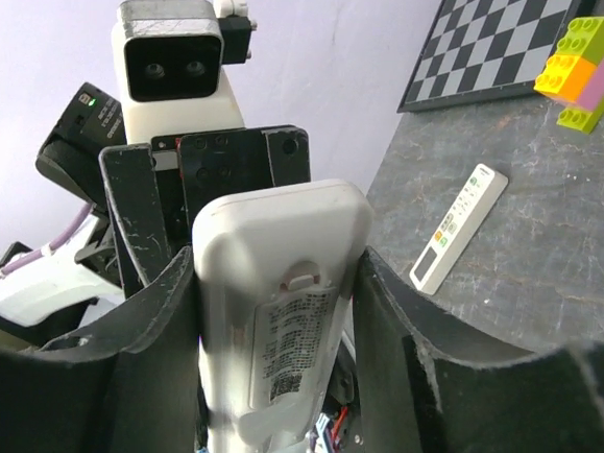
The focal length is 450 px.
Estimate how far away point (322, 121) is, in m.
0.79
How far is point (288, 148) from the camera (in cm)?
21.4
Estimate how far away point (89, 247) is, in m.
0.35
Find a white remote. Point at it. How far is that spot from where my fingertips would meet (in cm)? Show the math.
Where the fingertips would meet: at (281, 254), depth: about 15.0 cm
White remote: at (486, 182), depth: about 44.9 cm
Forward = object depth - fingertip depth = 44.9 - 15.0 = 29.9 cm
Right of the fingertips: about 20.1 cm
Down from the fingertips: about -3.9 cm
Straight-line distance = sqrt(forward^2 + right^2 + down^2) = sqrt(29.9^2 + 20.1^2 + (-3.9)^2) = 36.2 cm
